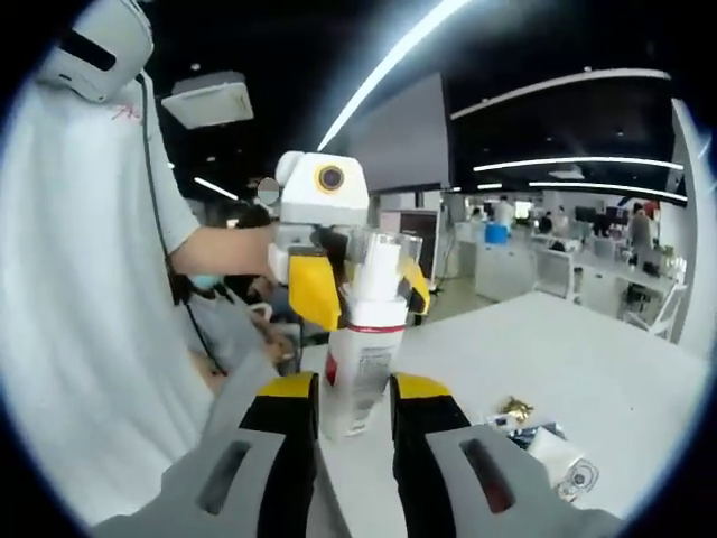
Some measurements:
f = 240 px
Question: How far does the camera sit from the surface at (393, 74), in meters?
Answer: I'd estimate 2.040 meters.

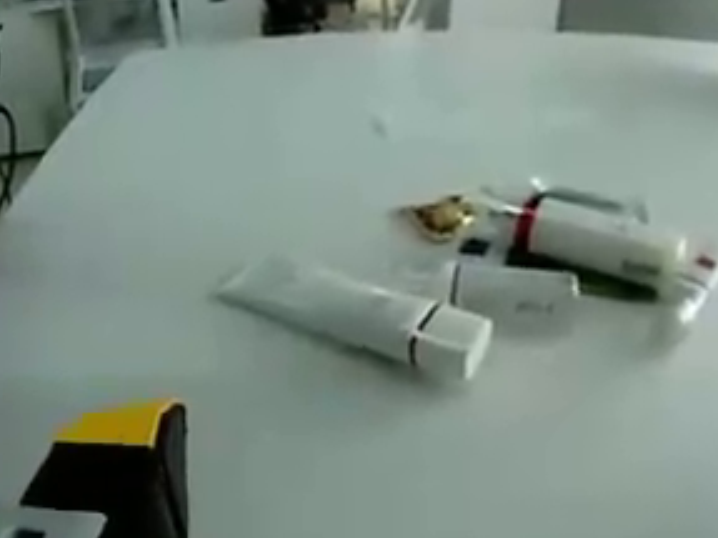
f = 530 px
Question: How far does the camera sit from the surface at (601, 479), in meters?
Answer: I'd estimate 0.243 meters.

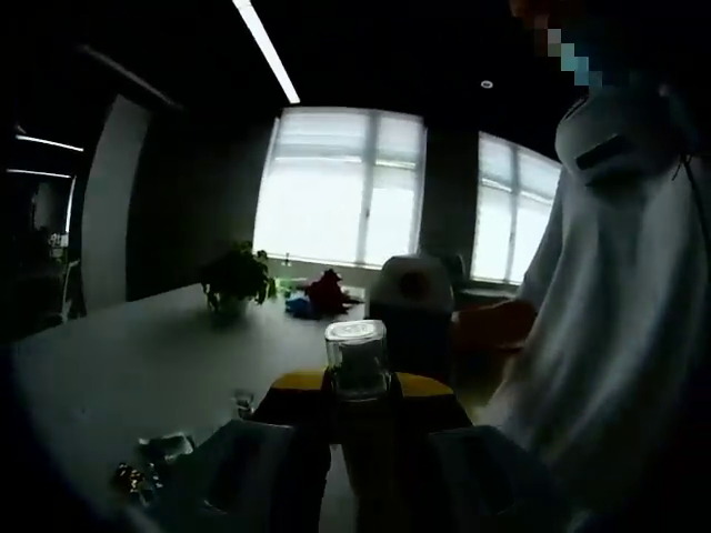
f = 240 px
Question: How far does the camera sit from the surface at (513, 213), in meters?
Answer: I'd estimate 2.450 meters.

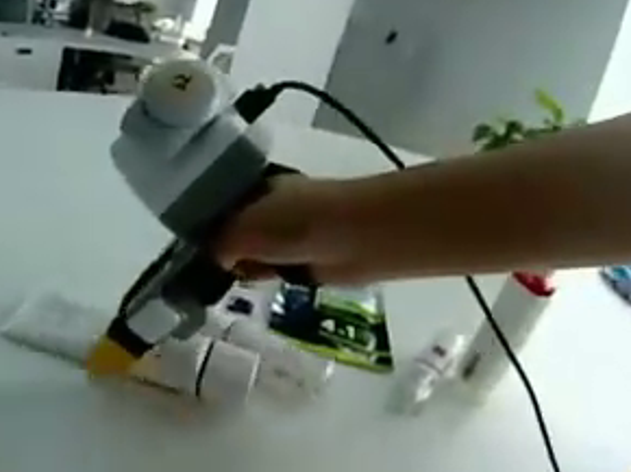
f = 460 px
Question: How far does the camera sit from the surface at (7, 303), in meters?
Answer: I'd estimate 0.305 meters.

